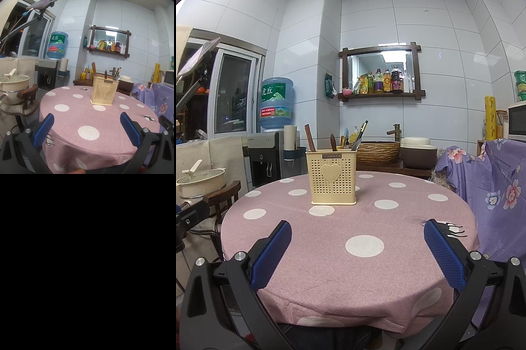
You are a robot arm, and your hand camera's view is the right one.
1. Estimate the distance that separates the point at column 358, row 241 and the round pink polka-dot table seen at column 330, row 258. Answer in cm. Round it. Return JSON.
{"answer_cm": 7}
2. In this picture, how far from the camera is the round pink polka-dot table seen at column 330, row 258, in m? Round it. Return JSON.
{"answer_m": 0.26}
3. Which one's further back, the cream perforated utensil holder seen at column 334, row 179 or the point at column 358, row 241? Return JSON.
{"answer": "cream perforated utensil holder seen at column 334, row 179"}
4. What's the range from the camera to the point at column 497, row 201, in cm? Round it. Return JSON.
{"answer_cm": 68}
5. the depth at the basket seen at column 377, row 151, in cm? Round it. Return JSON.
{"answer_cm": 104}
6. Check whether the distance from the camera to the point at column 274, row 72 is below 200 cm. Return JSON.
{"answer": true}
